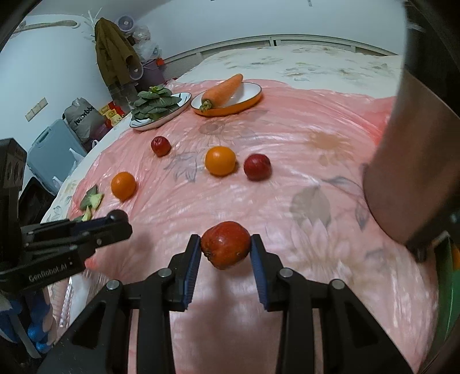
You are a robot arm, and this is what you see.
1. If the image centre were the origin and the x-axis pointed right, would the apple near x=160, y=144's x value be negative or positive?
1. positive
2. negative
2.
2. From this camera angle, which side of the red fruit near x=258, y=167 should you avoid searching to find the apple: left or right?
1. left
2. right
2.
